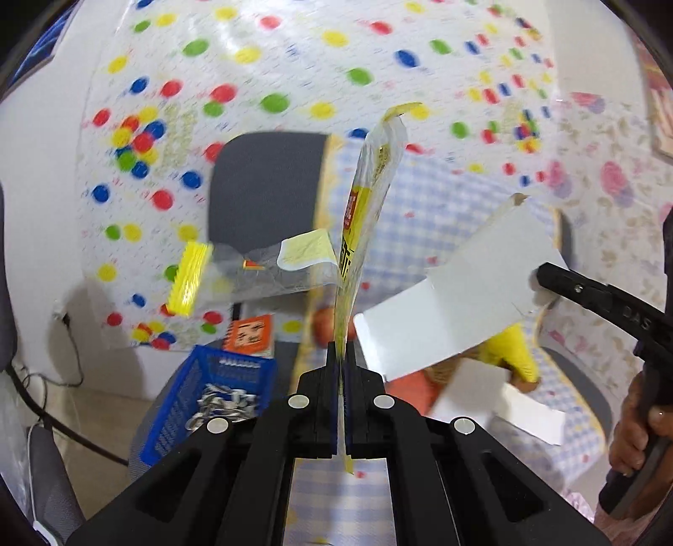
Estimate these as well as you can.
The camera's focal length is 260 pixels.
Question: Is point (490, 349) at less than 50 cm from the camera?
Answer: Yep

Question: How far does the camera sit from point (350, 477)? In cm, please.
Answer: 21.7 cm

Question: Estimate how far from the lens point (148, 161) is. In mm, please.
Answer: 366 mm

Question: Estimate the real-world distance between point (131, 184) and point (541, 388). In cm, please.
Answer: 91.6 cm

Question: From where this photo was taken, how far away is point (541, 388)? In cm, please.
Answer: 36.0 cm

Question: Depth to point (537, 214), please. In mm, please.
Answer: 454 mm

